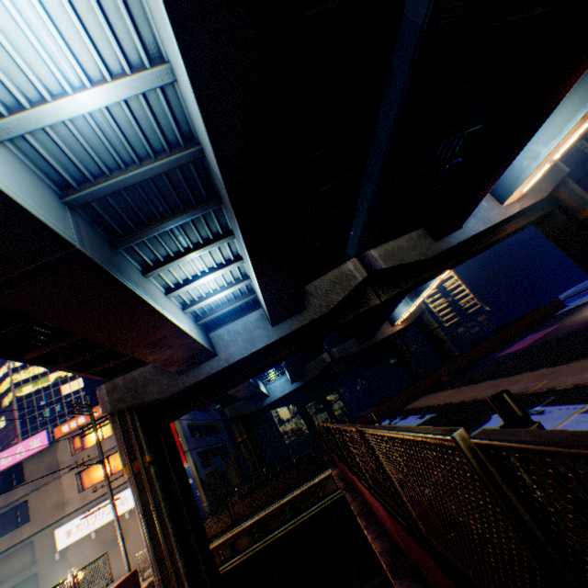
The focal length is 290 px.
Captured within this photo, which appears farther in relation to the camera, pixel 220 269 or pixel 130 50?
pixel 220 269

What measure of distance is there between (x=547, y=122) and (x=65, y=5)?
19618 millimetres

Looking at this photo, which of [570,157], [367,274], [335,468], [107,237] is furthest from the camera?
[570,157]

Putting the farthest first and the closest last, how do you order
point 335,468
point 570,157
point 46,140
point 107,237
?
1. point 570,157
2. point 335,468
3. point 107,237
4. point 46,140

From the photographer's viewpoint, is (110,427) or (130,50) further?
(110,427)

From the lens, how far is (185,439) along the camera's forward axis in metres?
27.5

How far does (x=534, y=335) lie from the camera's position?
731 inches

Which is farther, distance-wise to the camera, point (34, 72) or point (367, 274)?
point (367, 274)

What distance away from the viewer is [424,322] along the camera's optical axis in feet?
143

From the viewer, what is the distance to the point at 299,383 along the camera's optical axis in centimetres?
4012

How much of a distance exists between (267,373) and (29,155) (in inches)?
1210

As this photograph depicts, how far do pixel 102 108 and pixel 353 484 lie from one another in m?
11.6

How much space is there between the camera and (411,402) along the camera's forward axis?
21125mm

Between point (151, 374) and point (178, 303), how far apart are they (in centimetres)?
535

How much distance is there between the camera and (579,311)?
57.7 feet

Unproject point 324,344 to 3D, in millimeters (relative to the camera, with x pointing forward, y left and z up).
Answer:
(47375, -4960, -8069)

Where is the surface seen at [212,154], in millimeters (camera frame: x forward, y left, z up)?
(5945, 1644, 2815)

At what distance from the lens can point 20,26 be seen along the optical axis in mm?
4316

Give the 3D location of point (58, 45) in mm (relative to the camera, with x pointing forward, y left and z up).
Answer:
(4750, 3807, 4015)

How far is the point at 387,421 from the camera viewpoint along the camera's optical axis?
1927 centimetres

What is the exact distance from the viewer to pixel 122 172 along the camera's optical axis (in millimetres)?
6836

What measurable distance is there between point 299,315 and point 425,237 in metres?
9.31

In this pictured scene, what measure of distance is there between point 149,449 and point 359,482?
12.3 metres
